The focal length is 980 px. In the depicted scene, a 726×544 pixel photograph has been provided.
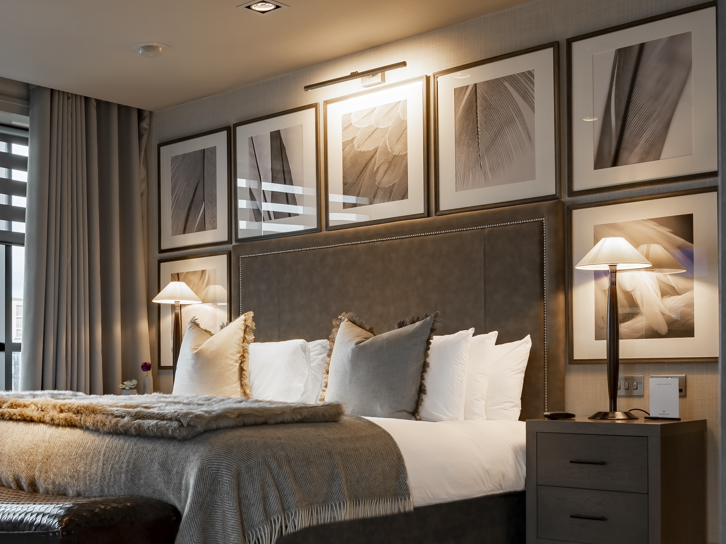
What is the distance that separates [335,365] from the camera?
4633 millimetres

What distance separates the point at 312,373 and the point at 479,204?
1.20 meters

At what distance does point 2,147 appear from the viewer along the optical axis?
20.4 feet

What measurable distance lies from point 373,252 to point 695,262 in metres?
1.67

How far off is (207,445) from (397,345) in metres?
1.54

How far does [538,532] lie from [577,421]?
1.64 feet

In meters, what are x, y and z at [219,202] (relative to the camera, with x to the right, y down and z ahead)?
(-0.93, -0.44, 6.29)

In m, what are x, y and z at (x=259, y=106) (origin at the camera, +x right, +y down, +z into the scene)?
(-0.65, -1.03, 6.14)

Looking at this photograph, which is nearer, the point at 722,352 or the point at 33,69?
the point at 722,352

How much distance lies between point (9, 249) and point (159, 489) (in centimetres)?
365

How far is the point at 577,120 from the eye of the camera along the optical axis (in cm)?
471

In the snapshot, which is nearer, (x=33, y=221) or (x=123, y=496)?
(x=123, y=496)

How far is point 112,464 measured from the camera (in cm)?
320

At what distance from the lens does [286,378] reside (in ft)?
16.9

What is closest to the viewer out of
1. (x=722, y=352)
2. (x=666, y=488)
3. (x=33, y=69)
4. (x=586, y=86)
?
(x=722, y=352)

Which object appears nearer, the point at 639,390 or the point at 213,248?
the point at 639,390

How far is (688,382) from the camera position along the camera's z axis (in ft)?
14.1

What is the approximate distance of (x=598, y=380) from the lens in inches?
179

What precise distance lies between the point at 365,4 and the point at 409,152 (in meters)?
0.81

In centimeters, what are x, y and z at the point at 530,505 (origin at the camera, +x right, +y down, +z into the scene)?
(70, 98, 412)

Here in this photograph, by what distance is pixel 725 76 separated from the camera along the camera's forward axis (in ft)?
2.56

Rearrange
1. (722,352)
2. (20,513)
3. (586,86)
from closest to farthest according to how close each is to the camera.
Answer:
(722,352)
(20,513)
(586,86)

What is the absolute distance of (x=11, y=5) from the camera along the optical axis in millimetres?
4767
